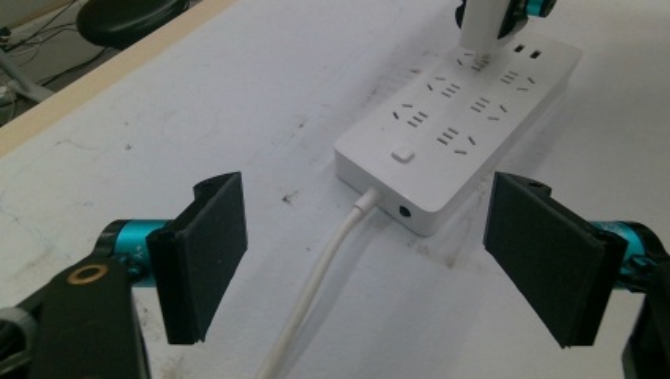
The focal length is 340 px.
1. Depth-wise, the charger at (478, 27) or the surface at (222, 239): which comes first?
The surface at (222, 239)
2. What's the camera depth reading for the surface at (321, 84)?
32.5 cm
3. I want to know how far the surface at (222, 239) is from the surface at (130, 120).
28.7 cm
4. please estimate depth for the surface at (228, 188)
9.2 cm
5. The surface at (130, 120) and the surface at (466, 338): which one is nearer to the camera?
The surface at (466, 338)
